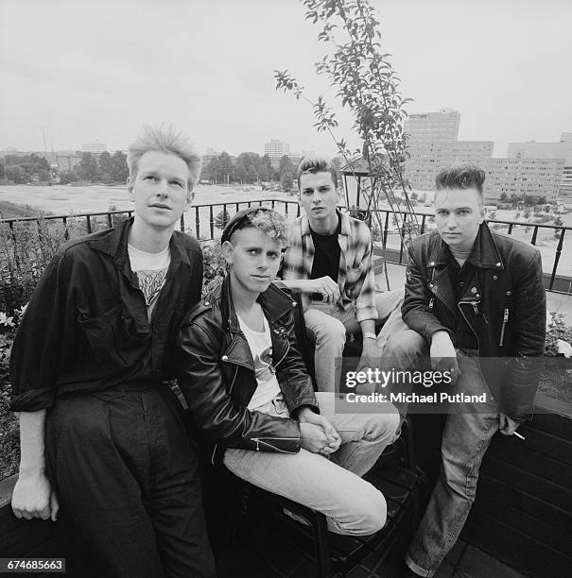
Checking the man with short hair seen at (x=116, y=380) against the blue jeans seen at (x=455, y=471), the farther from the camera turns out to be the blue jeans.
The z-distance from the camera to the man in plaid shirt seen at (x=338, y=278) is 177 cm.
